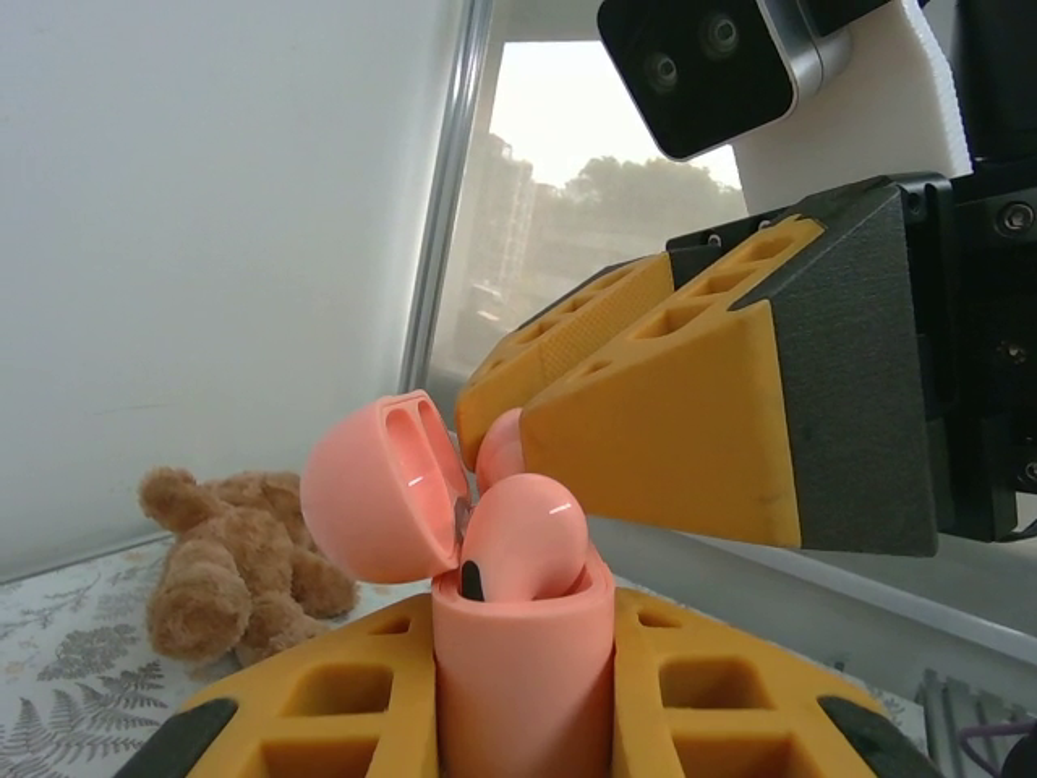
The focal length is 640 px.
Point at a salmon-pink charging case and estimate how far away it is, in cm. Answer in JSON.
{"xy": [383, 490], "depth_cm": 6.8}
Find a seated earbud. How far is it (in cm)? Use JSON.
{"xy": [524, 551], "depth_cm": 7.1}
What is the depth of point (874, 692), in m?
0.673
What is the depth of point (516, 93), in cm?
90.2
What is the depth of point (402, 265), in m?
0.943
